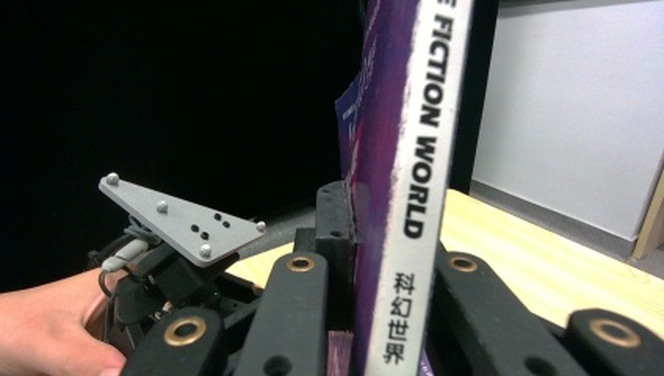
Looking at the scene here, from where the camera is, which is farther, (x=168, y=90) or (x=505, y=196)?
(x=505, y=196)

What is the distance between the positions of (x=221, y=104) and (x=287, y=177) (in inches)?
17.41

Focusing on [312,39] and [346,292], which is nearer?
[346,292]

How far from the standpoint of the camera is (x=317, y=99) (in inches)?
57.23

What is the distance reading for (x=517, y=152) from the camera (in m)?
1.563

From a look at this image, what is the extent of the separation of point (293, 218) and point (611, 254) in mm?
1344

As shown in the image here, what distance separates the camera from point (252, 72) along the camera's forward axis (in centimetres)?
125.6

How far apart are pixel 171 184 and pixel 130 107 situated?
0.983 feet

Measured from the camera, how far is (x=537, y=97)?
141.2cm

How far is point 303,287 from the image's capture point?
0.215ft

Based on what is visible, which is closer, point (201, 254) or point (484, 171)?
point (201, 254)

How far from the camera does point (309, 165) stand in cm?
157.4

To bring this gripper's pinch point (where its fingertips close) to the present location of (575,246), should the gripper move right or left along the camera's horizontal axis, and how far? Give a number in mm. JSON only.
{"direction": "right", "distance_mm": 299}

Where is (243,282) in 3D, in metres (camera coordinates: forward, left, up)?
(0.243, 0.062, -0.068)

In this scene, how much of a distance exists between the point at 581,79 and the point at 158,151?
5.112 feet

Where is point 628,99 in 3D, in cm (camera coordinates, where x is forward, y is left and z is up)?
(116.1, -102.4, 30.3)

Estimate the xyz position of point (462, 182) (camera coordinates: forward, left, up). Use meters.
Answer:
(1.602, -0.622, 0.025)

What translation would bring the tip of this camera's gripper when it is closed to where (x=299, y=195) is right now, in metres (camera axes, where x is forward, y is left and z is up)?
(1.503, 0.155, -0.028)

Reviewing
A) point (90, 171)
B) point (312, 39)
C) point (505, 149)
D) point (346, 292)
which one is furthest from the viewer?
point (505, 149)

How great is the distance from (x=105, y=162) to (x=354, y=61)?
1030mm

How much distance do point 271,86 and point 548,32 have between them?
1097mm

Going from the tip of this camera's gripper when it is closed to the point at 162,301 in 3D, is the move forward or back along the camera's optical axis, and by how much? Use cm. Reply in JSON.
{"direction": "forward", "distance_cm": 8.4}

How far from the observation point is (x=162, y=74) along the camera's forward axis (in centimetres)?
108.9

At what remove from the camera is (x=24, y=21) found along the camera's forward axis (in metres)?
0.869

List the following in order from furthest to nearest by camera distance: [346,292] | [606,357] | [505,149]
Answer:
[505,149] > [346,292] > [606,357]

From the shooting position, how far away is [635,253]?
1.276 meters

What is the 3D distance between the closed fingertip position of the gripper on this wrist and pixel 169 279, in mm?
130
